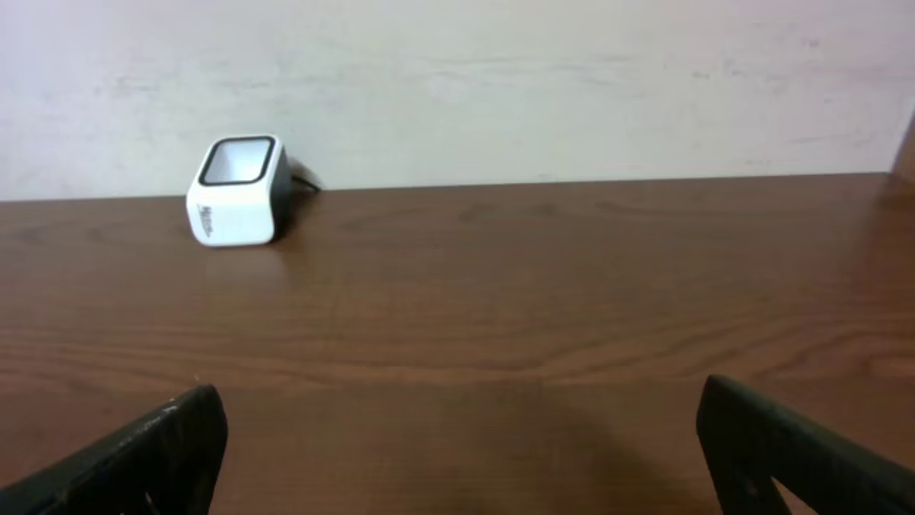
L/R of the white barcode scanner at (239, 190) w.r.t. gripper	Left
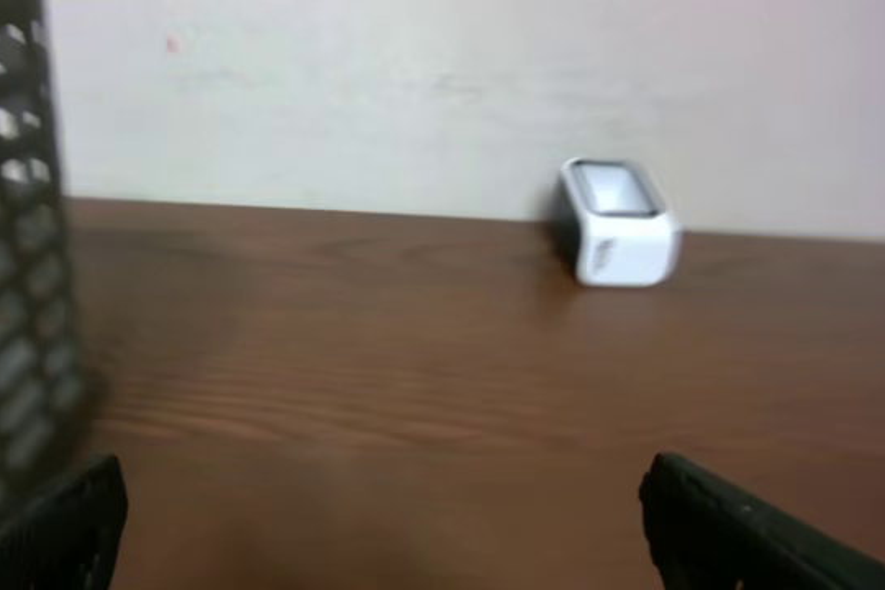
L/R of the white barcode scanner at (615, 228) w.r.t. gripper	Right
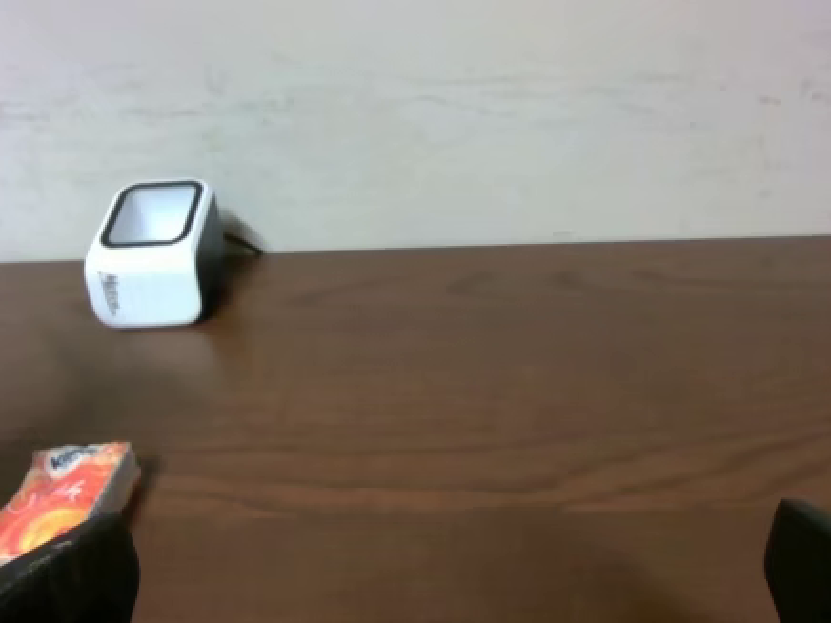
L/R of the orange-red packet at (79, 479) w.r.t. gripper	Left
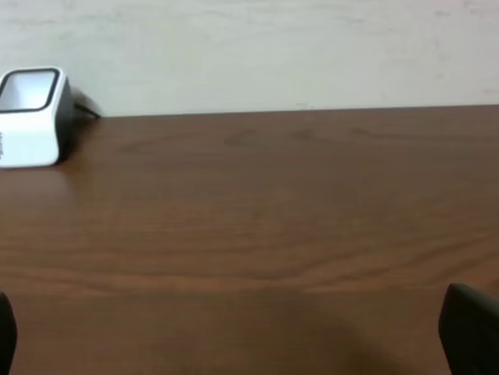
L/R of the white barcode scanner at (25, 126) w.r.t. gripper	Left
